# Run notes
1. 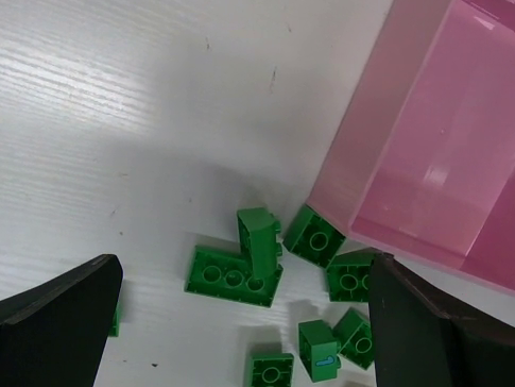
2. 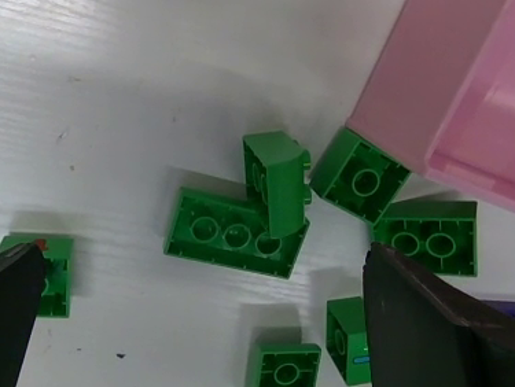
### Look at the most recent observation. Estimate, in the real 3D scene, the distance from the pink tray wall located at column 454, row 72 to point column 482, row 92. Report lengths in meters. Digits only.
0.081

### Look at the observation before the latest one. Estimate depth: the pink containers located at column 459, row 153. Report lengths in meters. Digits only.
0.308

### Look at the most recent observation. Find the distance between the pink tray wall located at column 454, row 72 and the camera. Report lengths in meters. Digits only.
0.193

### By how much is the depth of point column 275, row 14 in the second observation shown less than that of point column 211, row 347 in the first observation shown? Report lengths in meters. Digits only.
0.072

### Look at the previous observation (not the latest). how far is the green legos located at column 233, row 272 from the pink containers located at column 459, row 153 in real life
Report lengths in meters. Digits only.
0.184

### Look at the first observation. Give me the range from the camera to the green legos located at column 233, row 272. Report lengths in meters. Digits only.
0.286

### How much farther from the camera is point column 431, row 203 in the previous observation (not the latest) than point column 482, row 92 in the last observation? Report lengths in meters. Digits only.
0.048

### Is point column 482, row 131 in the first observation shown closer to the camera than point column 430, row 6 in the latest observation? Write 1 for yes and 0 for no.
0

